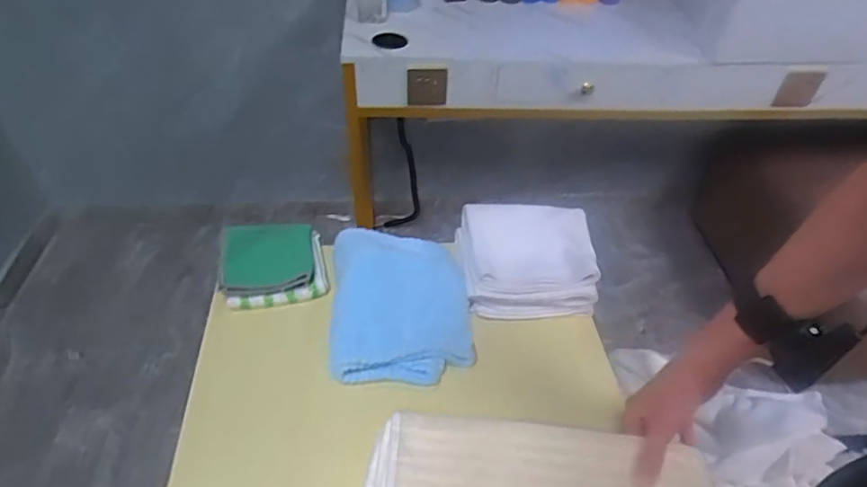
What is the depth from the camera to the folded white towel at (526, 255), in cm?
76.2
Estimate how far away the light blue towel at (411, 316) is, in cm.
72.2
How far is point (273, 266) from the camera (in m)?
0.733
